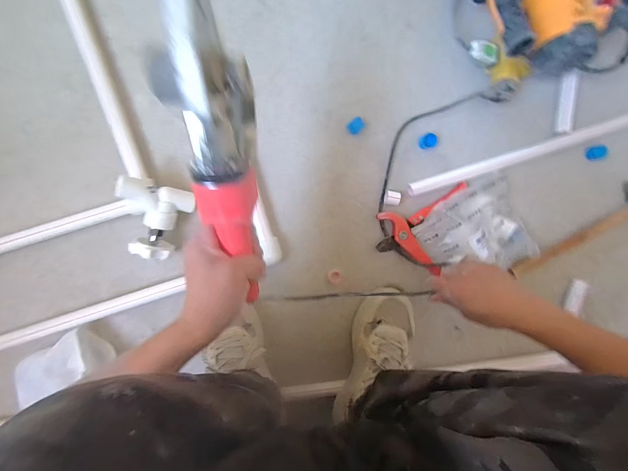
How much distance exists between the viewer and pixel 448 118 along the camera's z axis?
21.06 inches

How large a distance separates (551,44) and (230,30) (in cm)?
52.7

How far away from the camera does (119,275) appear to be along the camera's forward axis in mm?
547

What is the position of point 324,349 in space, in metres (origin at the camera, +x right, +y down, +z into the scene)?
(0.021, 0.232, 0.601)

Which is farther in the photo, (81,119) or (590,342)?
(81,119)

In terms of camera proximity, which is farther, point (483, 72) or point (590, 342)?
point (483, 72)

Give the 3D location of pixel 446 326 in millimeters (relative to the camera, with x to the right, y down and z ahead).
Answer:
(274, 189, 612)

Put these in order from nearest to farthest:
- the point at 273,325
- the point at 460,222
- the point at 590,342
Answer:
the point at 590,342 → the point at 460,222 → the point at 273,325

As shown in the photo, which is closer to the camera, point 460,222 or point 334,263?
point 460,222

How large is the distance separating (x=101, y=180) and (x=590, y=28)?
2.795 ft

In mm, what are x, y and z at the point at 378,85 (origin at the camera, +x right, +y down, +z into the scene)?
(117, -274, 540)

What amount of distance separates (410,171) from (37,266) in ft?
2.255

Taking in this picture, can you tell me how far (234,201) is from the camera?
11.18 inches

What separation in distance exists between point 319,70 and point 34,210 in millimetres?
572

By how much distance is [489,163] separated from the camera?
1.838 ft

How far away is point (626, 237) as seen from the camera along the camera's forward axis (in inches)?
24.89

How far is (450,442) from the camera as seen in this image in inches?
9.35

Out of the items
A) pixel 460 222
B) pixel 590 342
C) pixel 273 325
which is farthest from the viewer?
pixel 273 325

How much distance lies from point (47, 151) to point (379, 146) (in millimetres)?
596

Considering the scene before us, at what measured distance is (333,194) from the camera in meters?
0.559

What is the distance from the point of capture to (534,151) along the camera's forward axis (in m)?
0.562

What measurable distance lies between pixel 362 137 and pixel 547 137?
1.174 feet

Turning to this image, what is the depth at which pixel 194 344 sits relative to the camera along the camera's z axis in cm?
29.4
